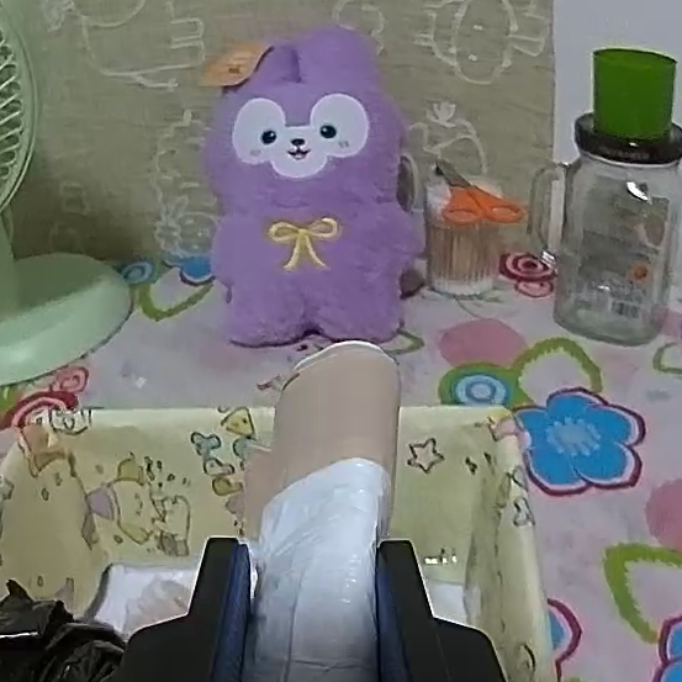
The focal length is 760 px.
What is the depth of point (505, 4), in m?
0.500
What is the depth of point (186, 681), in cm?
8.5
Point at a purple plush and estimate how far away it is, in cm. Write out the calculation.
Position in the image: (313, 238)
Endpoints: (218, 195), (396, 180)
Size in the image = sqrt((396 - 218)^2 + (195 - 180)^2) = 179 px
Physical size: about 12.1 cm
Depth = focal length * physical size / size in the image = 760 * 12.1 / 179 = 51.4 cm
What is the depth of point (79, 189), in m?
0.624
